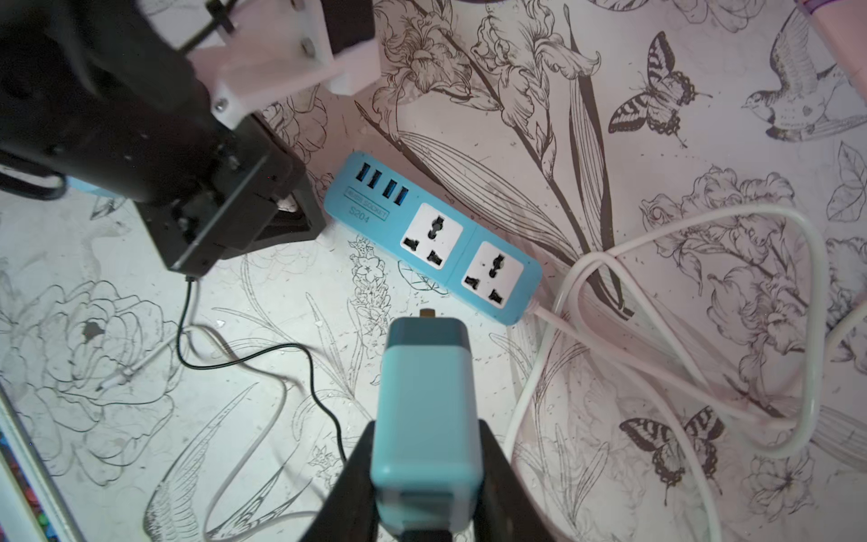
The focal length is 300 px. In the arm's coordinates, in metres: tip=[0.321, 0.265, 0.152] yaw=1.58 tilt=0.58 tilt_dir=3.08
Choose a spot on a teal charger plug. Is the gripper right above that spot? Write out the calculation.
Teal charger plug: at (426, 461)
Going straight down, the gripper lands at: (427, 439)
Offset right in the image ≈ -0.002 m
Offset up in the image ≈ 0.007 m, ignoring height (the point only appears below the landing spot because of the viewpoint)
Image right, in the arm's axes = (cos(yaw), sin(yaw)) = (cos(1.58), sin(1.58)) = (-0.009, 1.000)
Image up, in the arm's axes = (-sin(yaw), cos(yaw)) = (-1.000, -0.009)
Move = offset right * image right + offset up * image up = -0.002 * (-0.009, 1.000) + 0.007 * (-1.000, -0.009) = (-0.007, -0.002) m
New position = tip + move = (0.321, 0.265) + (-0.007, -0.002) = (0.314, 0.263) m
Length of the move = sqrt((-0.007)^2 + (-0.002)^2) = 0.007 m
Lined up (within 0.02 m)? 0.007 < 0.02, so yes
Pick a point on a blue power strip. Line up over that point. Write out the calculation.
Blue power strip: at (375, 200)
Going straight down, the gripper lands at: (427, 439)
Offset right in the image ≈ -0.033 m
Offset up in the image ≈ 0.105 m
Image right, in the arm's axes = (cos(yaw), sin(yaw)) = (cos(1.58), sin(1.58)) = (-0.009, 1.000)
Image up, in the arm's axes = (-sin(yaw), cos(yaw)) = (-1.000, -0.009)
Move = offset right * image right + offset up * image up = -0.033 * (-0.009, 1.000) + 0.105 * (-1.000, -0.009) = (-0.105, -0.034) m
New position = tip + move = (0.321, 0.265) + (-0.105, -0.034) = (0.216, 0.231) m
Length of the move = sqrt((-0.105)^2 + (-0.034)^2) = 0.110 m
Lined up before the move (within 0.02 m)? 0.110 >= 0.02, so no
